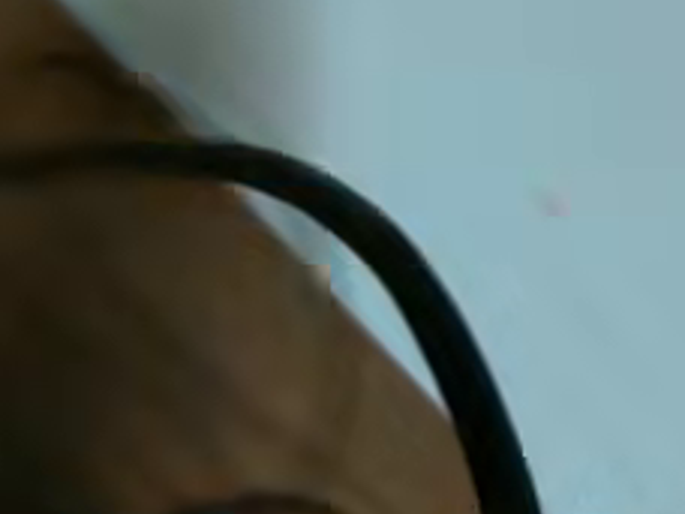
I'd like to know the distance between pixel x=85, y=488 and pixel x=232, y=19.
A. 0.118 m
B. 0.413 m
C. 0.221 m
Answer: C
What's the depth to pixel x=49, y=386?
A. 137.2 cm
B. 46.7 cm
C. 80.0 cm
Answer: B
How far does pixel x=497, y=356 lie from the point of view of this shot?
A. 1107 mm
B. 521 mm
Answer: B
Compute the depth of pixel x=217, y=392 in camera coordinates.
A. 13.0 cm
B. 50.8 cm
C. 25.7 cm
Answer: B
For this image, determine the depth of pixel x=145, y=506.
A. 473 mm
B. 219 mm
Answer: A
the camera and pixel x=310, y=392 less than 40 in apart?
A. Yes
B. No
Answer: A
